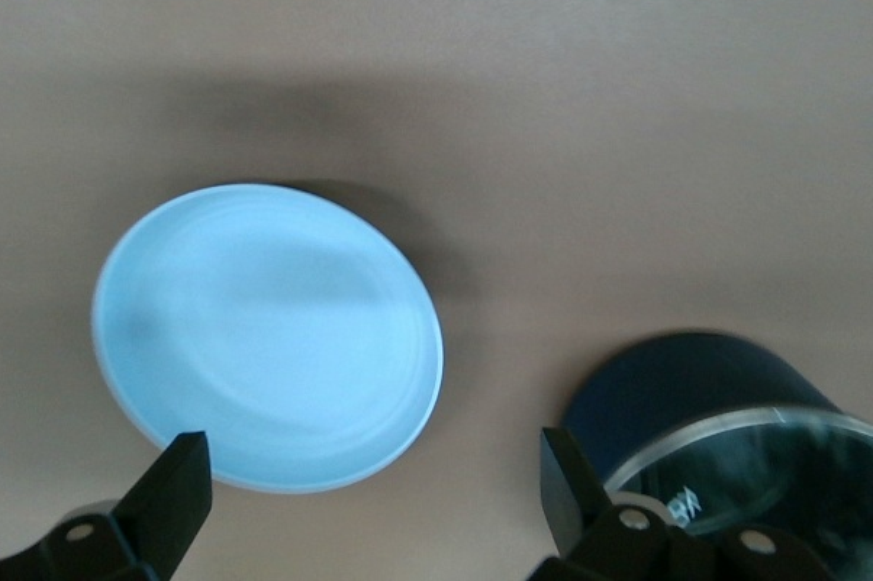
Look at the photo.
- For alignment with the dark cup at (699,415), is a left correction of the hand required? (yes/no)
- no
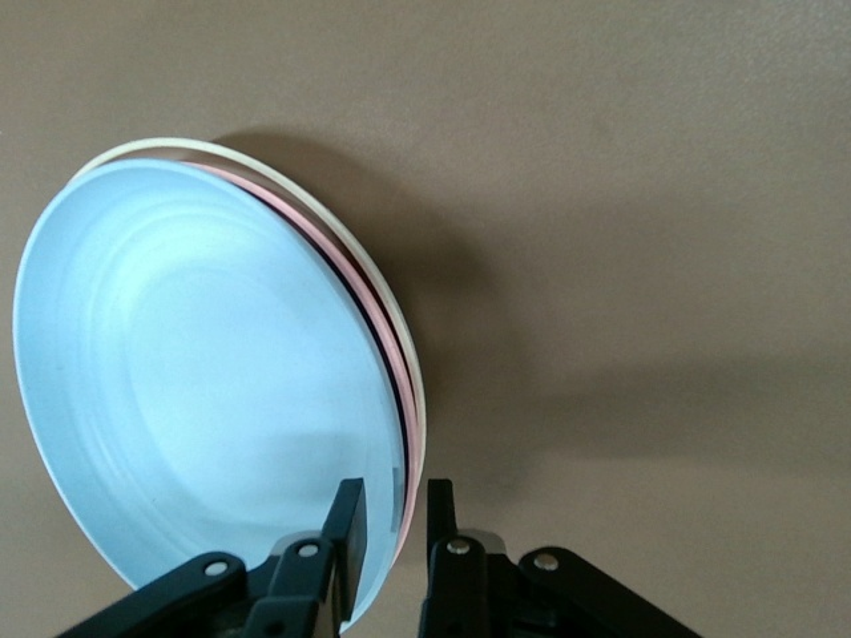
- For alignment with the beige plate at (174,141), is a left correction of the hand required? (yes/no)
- yes
